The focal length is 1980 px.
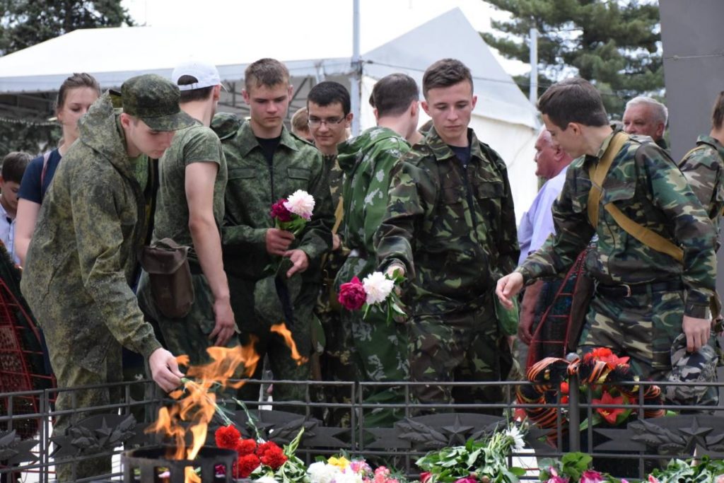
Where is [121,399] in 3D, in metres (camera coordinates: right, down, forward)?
(-1.08, 0.71, 8.94)

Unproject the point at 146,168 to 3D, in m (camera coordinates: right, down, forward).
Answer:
(-0.91, -0.31, 8.39)

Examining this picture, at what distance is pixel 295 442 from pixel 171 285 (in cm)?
95

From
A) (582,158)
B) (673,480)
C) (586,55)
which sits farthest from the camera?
(586,55)

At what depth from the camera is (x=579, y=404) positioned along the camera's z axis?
24.5 feet

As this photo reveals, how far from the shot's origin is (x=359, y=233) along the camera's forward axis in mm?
9954

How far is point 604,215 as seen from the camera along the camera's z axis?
8.49 meters

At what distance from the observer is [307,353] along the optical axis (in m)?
10.0

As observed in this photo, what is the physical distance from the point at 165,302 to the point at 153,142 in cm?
89

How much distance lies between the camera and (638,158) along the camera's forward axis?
8289mm

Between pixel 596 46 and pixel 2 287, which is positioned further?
pixel 596 46

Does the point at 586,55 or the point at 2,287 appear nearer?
the point at 2,287

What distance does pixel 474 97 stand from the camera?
958 cm

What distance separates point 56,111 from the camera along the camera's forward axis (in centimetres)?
1151

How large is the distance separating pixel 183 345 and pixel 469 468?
221 centimetres

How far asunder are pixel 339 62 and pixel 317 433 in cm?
1730

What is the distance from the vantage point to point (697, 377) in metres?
8.01

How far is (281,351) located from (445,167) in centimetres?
137

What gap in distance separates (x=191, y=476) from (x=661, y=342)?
287 centimetres

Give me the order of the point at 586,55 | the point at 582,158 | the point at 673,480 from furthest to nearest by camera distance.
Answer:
the point at 586,55, the point at 582,158, the point at 673,480

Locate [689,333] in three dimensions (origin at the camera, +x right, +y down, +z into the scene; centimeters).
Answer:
(132, 37, 795)

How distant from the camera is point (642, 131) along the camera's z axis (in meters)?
12.6

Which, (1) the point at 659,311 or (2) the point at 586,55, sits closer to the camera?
(1) the point at 659,311
